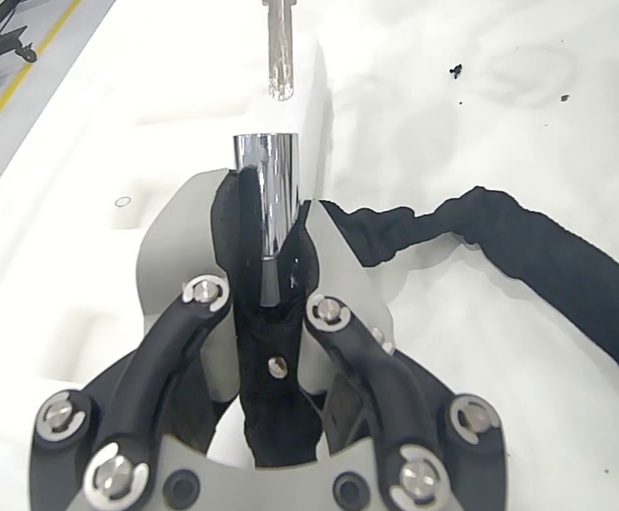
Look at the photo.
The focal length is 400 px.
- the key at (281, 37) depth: 11 centimetres
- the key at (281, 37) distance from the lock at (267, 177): 4 centimetres
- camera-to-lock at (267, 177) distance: 10 centimetres
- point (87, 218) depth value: 25 centimetres
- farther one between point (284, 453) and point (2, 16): point (2, 16)
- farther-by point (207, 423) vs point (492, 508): 2 centimetres
